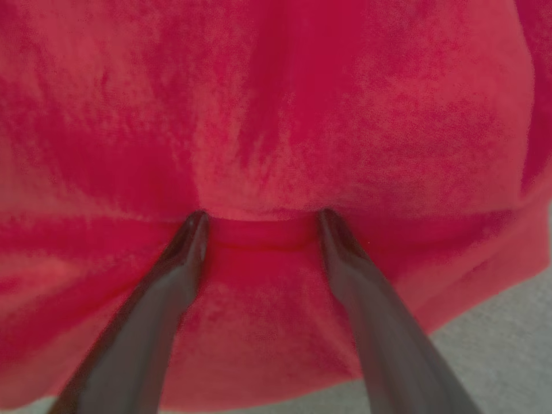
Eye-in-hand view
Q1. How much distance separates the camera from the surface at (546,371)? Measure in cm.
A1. ~10.8 centimetres

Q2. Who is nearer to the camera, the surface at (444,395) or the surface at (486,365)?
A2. the surface at (444,395)

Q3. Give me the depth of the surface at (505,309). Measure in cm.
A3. ~10.7 centimetres

